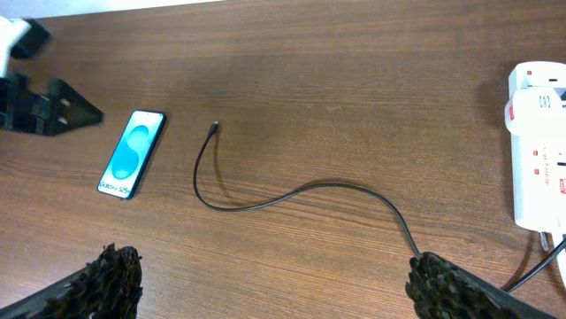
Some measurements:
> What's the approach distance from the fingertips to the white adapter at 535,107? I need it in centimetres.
approx. 23.0 cm
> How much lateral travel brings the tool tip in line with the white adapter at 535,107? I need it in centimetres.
right 27.2 cm
